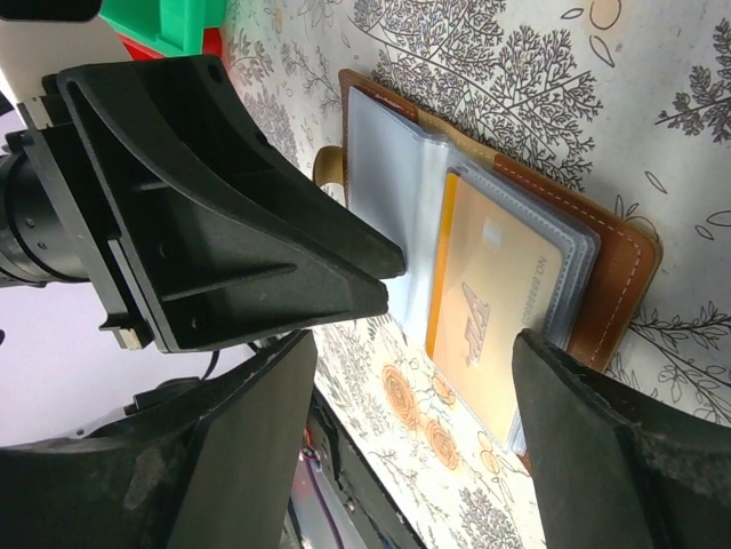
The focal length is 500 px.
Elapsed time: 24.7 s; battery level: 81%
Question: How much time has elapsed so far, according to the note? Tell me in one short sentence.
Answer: The elapsed time is 24.7 s.

Question: What is the direct line distance between the orange credit card at (491, 297) and pixel (227, 48)? In cm, please. Roughly is fine. Digits only.
Answer: 33

Question: Is pixel (54, 249) or is the orange credit card at (491, 297) the farther one from the camera?
Answer: pixel (54, 249)

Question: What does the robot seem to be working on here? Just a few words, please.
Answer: Handling a card holder

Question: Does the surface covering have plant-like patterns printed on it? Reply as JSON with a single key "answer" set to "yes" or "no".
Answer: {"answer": "yes"}

Question: What distance separates pixel (54, 249) from pixel (548, 387)? In cm, please. Roughly is fine. Digits only.
Answer: 19

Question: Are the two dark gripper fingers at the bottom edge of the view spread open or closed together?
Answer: Spread open

Question: Distance of pixel (45, 386) from the lens? In cm, please. Roughly is fine. Digits only.
Answer: 71

